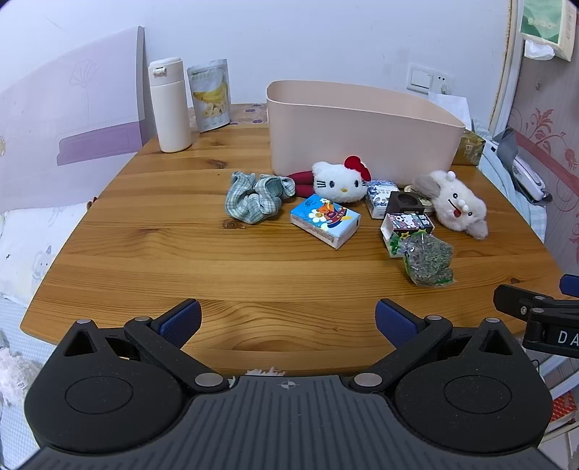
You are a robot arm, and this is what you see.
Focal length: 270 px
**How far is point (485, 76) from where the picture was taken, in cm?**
Approx. 62 centimeters.

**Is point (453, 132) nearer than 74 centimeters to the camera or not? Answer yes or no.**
Yes.

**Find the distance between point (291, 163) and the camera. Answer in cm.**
Approx. 34 centimeters.

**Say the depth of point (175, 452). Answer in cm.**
Approx. 4 centimeters.

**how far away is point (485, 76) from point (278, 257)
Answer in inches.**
Approx. 38 inches.

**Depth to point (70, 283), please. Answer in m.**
Approx. 0.23 meters.

